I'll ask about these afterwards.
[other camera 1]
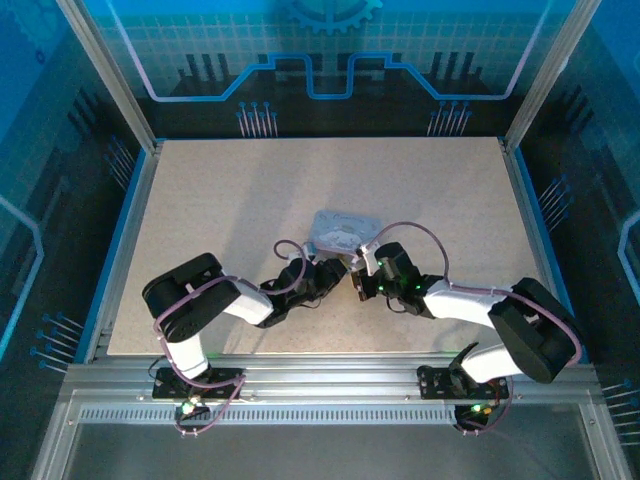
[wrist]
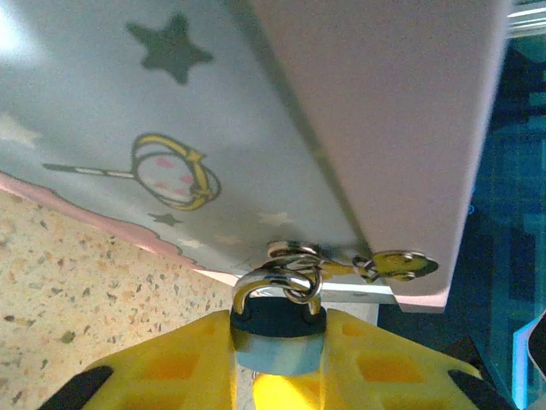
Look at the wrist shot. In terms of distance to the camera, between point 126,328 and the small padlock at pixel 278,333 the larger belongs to point 126,328.
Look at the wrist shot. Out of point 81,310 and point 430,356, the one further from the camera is point 81,310.
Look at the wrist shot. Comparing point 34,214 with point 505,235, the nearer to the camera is point 34,214.
